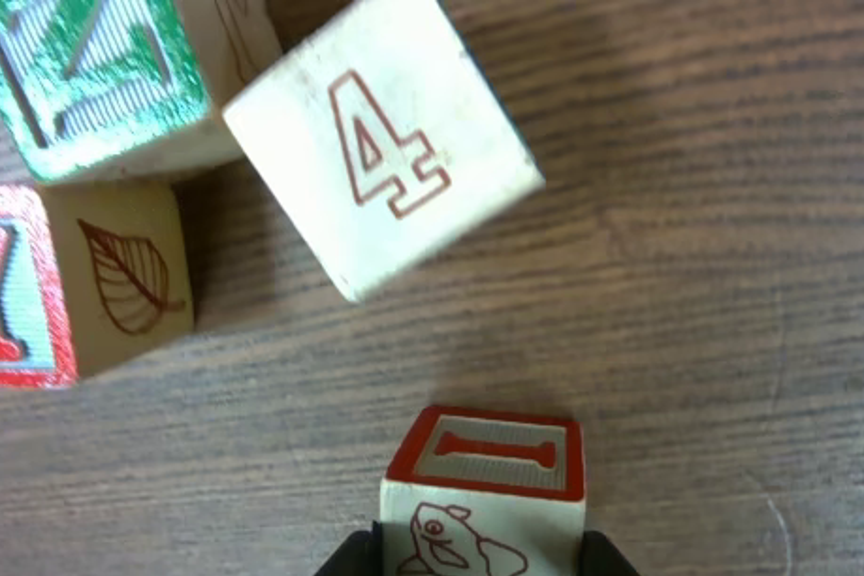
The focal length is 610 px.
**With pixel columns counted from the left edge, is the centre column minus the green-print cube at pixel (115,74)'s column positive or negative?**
positive

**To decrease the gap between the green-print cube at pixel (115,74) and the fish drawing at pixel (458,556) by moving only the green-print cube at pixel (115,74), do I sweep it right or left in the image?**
right

